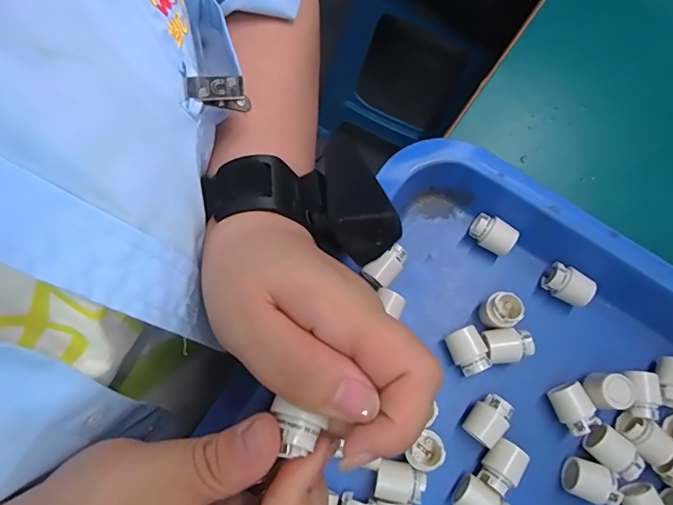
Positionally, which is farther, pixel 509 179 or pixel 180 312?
pixel 509 179

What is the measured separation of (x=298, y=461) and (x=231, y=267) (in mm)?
75

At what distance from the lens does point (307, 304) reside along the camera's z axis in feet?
0.521

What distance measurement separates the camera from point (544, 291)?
307mm

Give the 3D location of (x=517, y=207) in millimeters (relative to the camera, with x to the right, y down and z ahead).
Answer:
(115, -29, 295)

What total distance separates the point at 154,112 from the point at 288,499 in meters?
0.145

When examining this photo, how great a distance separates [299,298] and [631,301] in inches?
9.74

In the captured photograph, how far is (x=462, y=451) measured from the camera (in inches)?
10.94

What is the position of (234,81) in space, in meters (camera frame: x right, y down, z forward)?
(-0.044, -0.074, 0.200)

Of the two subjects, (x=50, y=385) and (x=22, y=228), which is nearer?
(x=22, y=228)

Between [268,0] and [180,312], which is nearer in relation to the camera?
[180,312]

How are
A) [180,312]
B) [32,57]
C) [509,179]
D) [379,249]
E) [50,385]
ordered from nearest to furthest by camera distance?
[32,57]
[50,385]
[180,312]
[379,249]
[509,179]

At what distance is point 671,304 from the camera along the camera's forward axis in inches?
11.20

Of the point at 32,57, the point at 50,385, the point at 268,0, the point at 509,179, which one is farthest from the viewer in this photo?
the point at 509,179

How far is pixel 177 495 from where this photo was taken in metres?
0.153

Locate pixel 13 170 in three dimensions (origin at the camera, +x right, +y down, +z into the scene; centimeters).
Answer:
(-10.1, -2.6, 14.5)

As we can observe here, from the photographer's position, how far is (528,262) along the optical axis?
0.315 metres

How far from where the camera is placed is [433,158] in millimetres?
291

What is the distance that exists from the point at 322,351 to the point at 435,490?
171mm

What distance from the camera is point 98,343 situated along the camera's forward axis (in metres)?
0.178

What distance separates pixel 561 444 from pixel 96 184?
11.28 inches

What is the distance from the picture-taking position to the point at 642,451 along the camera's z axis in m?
0.271

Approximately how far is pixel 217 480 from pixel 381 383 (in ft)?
0.210
